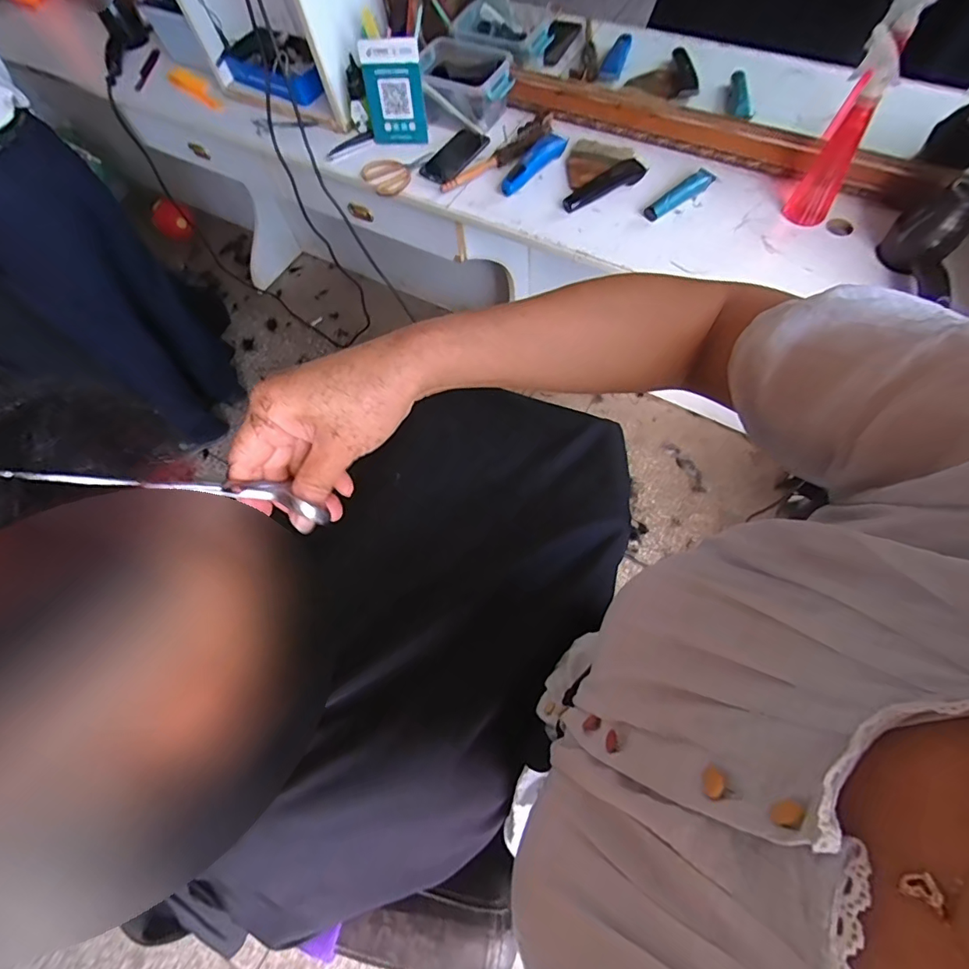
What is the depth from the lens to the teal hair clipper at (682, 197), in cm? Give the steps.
Edge pixels: (646, 219), (712, 173)
Physical size across the line of sight ~ 14.9 cm
Apparent size = sqrt((712 - 646)**2 + (219 - 173)**2) = 80 px
Focal length ~ 490 px
Depth = focal length * physical size / apparent size = 490 * 14.9 / 80 = 91.3 cm
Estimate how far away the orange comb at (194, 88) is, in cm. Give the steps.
Edge pixels: (168, 70), (222, 104)
Physical size across the line of sight ~ 16.0 cm
Apparent size = sqrt((222 - 168)**2 + (104 - 70)**2) = 64 px
Depth = focal length * physical size / apparent size = 490 * 16.0 / 64 = 122.5 cm
